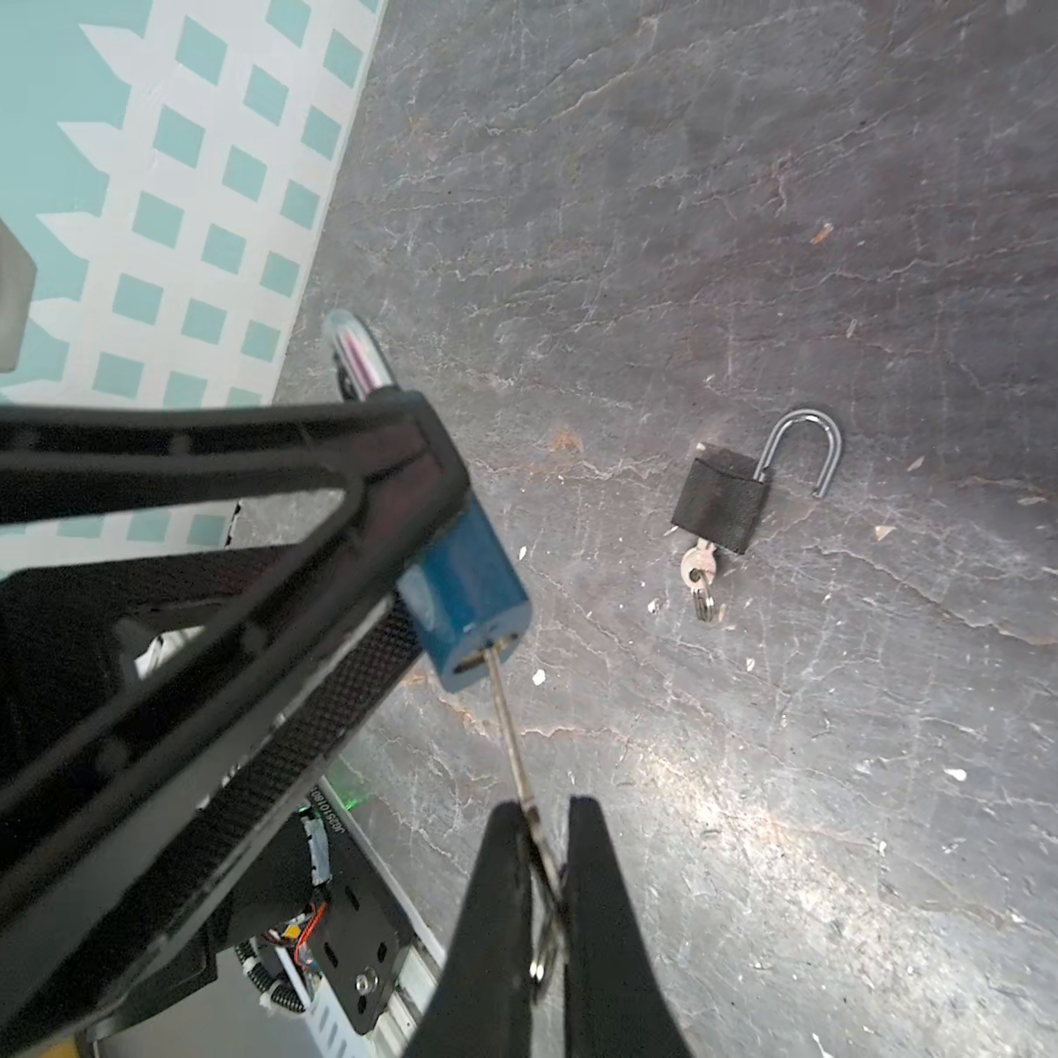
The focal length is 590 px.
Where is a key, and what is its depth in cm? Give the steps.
Position in the image: (701, 556)
Opposite edges: (698, 540), (698, 619)
Span in the image = 619 − 540 = 79 px
Real span ≈ 3.1 cm
Distance = focal length × real span ÷ span in the image = 590 × 3.1 ÷ 79 = 23.2 cm
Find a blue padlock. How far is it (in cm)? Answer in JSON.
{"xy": [460, 589], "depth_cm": 8.3}
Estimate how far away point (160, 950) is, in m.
0.089
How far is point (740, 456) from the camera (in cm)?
24.6
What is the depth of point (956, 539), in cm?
19.8
